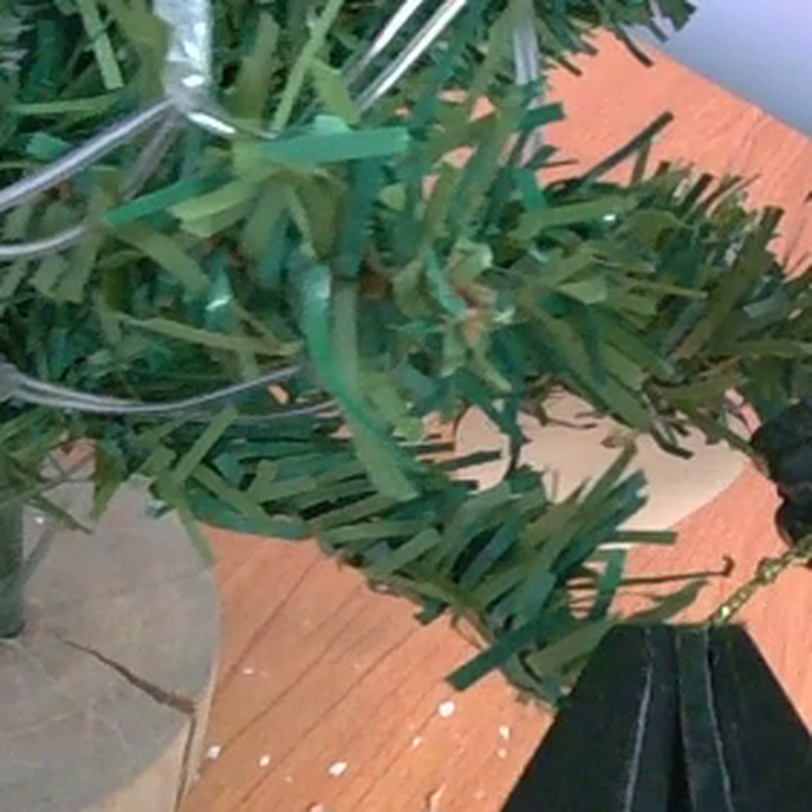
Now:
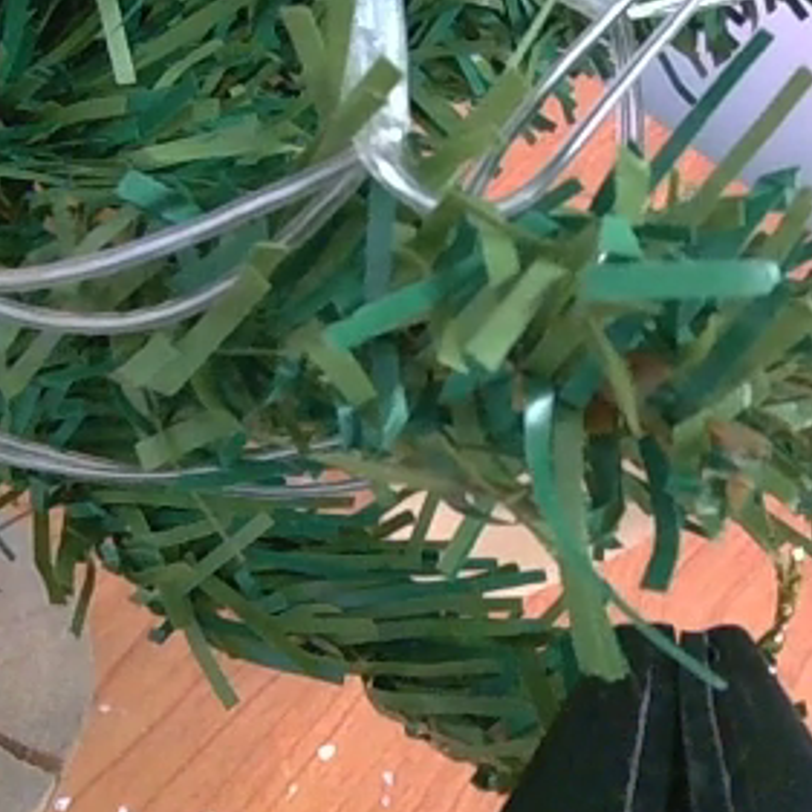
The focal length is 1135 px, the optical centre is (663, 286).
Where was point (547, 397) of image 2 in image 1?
[327, 274]
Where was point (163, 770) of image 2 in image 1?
[299, 724]
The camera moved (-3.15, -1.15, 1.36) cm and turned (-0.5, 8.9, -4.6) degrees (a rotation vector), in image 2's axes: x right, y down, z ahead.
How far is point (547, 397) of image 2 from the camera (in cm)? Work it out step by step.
In image 1: (327, 274)
Lens distortion: small
With the camera's turn undone = (327, 274) rotated by (0.5, -8.9, 4.6) degrees = (127, 227)
Shift in x = 127 − 547 = -420 px
Pixels from centre = 127 − 663 = -536 px
Depth = (focal length × move right − pixels from centre × move ahead) / shift = (1135 × (-3.15) − (-536) × 1.36) / (-420) = (-3575.25 − (-728.96)) / (-420) = -2846.29 / (-420) = 6.8 cm
